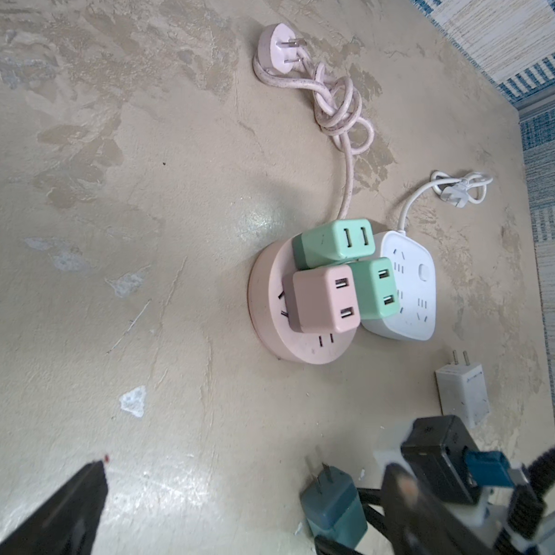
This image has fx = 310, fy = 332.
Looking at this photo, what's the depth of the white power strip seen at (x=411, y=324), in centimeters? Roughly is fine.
31
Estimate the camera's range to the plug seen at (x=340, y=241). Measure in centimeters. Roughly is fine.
21
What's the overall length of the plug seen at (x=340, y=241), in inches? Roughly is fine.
2
